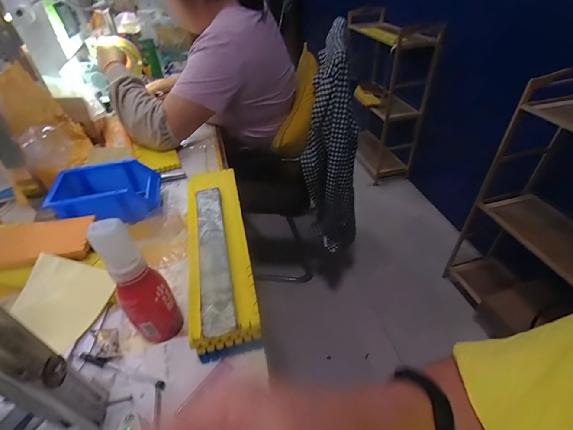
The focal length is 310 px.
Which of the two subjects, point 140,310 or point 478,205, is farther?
point 478,205

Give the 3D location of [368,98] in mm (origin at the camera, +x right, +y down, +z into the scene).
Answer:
(444, -628, 1676)

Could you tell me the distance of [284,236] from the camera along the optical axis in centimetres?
153.5

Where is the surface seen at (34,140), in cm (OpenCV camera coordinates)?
(-48.0, -14.1, 59.3)

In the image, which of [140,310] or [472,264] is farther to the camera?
[472,264]

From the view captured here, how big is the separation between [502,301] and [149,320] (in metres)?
1.26

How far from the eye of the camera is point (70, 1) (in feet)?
3.24

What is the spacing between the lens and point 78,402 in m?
0.30

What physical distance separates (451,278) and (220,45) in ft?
4.26

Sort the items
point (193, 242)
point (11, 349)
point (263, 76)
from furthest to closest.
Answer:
point (263, 76), point (193, 242), point (11, 349)

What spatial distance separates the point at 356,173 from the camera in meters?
1.91

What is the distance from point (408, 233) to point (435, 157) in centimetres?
43.4

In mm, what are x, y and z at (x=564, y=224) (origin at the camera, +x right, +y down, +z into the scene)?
(792, 28, 885)

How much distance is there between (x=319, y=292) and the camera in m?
1.42

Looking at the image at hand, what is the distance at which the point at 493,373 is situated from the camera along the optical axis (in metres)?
0.26

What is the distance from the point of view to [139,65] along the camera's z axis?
1.03 m

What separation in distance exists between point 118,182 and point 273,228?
1031mm

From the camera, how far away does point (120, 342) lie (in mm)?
427

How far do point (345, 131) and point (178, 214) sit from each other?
1.732 feet

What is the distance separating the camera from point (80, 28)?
39.87 inches

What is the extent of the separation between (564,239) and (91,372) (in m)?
1.14

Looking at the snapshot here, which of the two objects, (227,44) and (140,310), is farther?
(227,44)

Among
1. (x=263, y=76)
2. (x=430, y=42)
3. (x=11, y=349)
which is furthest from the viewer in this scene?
(x=430, y=42)
